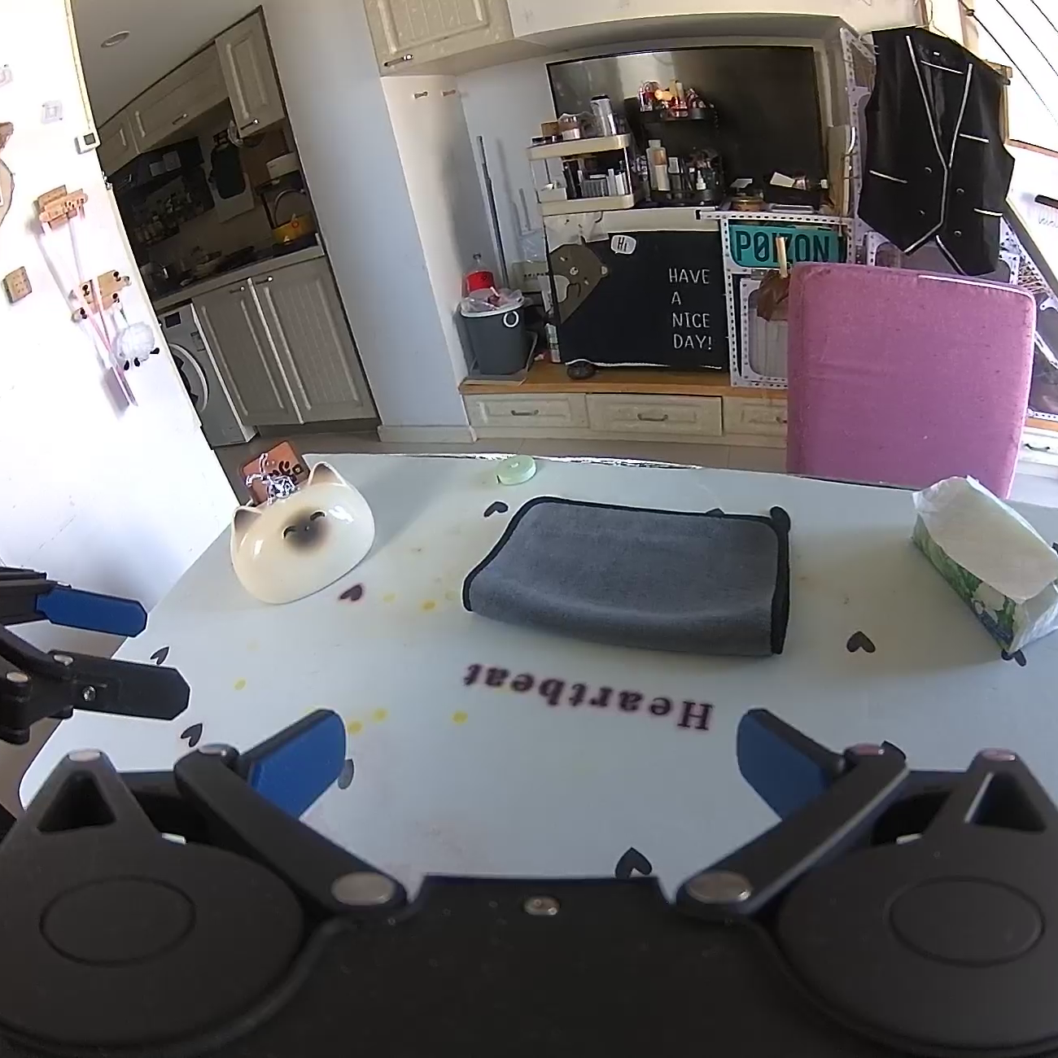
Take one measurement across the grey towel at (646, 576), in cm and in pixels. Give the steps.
True span ≈ 30.0 cm
Edges: (475, 569), (788, 582)
Span in pixels = √((788 − 475)² + (582 − 569)²) = 313 px
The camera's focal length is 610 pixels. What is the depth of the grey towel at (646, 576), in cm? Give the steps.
Distance = focal length × true span ÷ span in pixels = 610 × 30.0 ÷ 313 = 58.5 cm
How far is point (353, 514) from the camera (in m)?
0.673
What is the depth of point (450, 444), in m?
2.420
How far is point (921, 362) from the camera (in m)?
1.378
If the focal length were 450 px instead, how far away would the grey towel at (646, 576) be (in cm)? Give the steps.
Distance = focal length × true span ÷ span in pixels = 450 × 30.0 ÷ 313 = 43.1 cm
